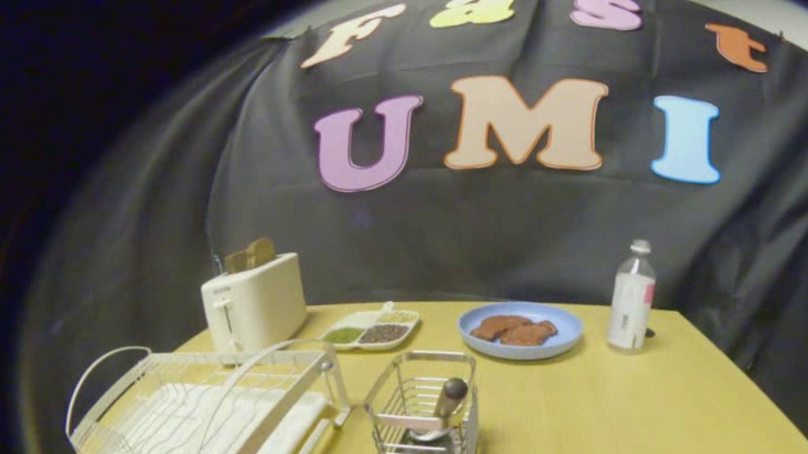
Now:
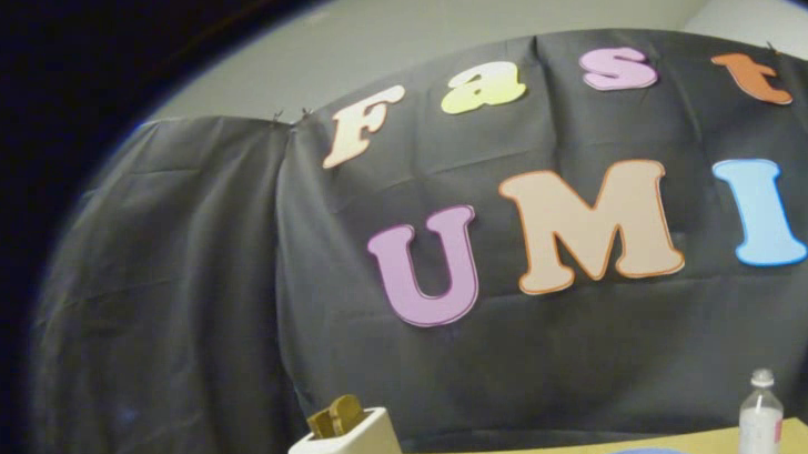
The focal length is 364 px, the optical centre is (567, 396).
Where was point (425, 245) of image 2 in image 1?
[368, 125]
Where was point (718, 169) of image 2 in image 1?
[660, 101]
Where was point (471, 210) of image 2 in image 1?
[420, 99]
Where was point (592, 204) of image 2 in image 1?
[531, 106]
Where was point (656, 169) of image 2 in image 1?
[601, 89]
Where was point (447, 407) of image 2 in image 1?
[353, 270]
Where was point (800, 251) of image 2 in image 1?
[712, 176]
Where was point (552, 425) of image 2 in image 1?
[446, 290]
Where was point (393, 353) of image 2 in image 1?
[313, 216]
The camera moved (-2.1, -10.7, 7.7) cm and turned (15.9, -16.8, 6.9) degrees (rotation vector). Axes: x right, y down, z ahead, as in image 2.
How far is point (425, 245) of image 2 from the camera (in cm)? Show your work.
Same point in image 1: (368, 125)
Lens distortion: too large to triangulate
Depth: about 74.0 cm
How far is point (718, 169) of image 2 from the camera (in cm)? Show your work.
Same point in image 1: (660, 101)
Lens distortion: too large to triangulate
Depth: about 59.3 cm
